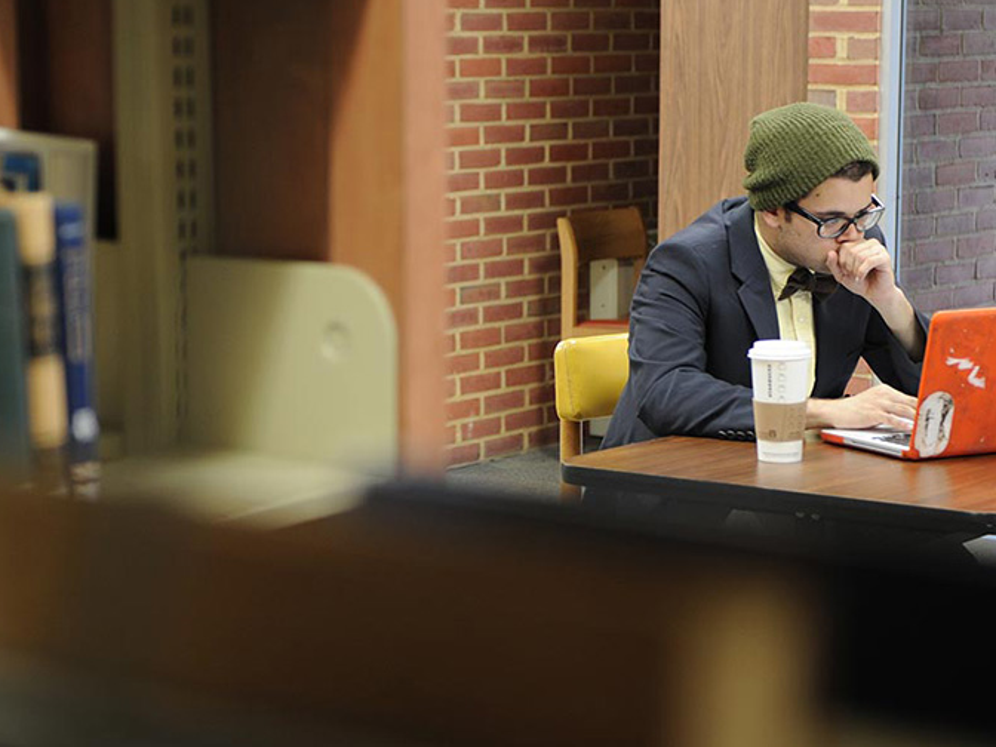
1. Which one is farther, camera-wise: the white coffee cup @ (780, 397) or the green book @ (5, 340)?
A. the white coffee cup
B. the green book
A
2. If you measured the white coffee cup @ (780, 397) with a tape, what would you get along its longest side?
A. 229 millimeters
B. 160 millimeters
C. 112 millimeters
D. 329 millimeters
B
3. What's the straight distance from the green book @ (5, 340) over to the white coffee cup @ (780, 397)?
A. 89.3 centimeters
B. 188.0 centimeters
B
